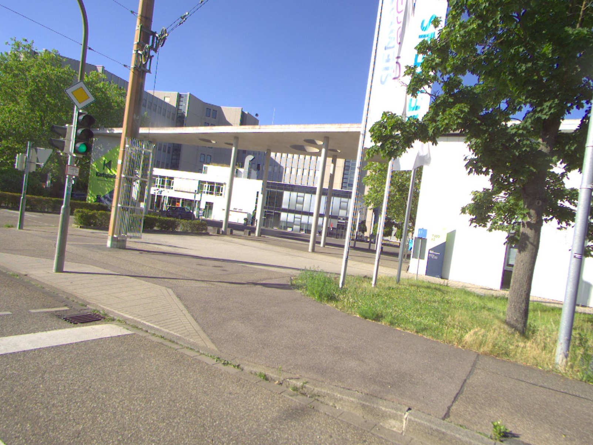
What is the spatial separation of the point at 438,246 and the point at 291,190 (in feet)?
151

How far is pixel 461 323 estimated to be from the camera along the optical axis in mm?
8075

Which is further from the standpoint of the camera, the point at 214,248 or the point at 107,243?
the point at 214,248

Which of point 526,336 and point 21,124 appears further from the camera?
point 21,124

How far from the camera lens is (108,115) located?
41031 mm

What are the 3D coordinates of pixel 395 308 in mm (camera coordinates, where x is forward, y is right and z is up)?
(8708, 2405, -2018)

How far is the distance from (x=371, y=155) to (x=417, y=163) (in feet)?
15.6

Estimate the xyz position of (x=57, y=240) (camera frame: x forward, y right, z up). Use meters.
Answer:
(13.03, -8.20, -0.60)

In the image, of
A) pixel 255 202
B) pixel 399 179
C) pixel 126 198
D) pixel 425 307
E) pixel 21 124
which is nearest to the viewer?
pixel 425 307

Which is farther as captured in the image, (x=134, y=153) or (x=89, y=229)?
(x=89, y=229)

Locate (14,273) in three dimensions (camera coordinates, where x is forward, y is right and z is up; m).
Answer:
(7.48, -5.54, -0.97)

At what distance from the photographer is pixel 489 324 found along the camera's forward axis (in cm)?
811

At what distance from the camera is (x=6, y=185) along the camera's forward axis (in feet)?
107

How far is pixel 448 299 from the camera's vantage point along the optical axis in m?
11.6

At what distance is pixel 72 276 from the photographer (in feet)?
25.1

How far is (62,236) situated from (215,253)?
5697 millimetres

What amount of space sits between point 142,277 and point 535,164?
8.75m

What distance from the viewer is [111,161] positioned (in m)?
40.0

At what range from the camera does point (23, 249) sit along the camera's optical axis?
10372 mm

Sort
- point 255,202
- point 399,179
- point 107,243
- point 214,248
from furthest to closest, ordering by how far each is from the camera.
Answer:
point 255,202
point 399,179
point 214,248
point 107,243

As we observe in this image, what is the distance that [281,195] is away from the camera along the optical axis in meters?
73.4

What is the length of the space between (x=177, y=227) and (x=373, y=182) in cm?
2046

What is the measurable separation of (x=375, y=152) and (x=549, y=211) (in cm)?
451
